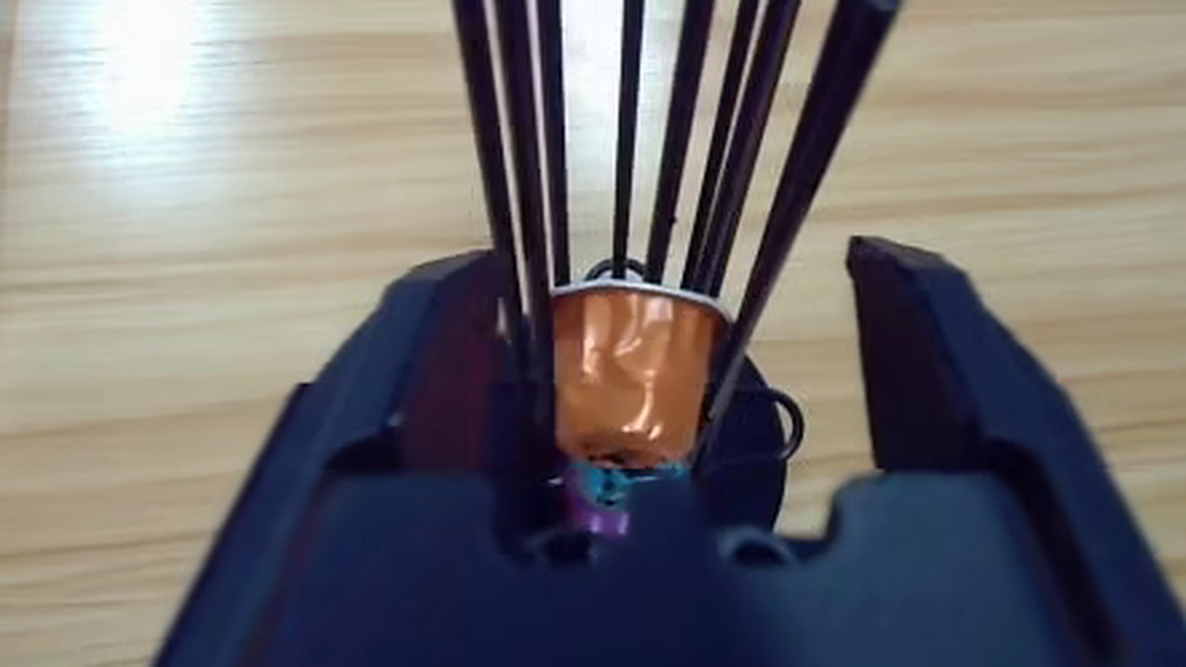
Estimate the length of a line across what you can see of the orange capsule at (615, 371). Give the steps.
Physical size: about 2.2 cm
Edges: (556, 362), (704, 385)
Apparent size = sqrt((704 - 556)^2 + (385 - 362)^2) = 150 px
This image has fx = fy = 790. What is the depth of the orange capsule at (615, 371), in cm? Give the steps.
Distance = focal length * physical size / apparent size = 790 * 2.2 / 150 = 11.6 cm
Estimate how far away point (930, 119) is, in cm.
35.2
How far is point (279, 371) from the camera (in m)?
0.260
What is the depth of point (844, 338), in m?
0.291
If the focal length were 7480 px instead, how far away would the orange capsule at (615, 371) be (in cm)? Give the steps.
Distance = focal length * physical size / apparent size = 7480 * 2.2 / 150 = 109.7 cm
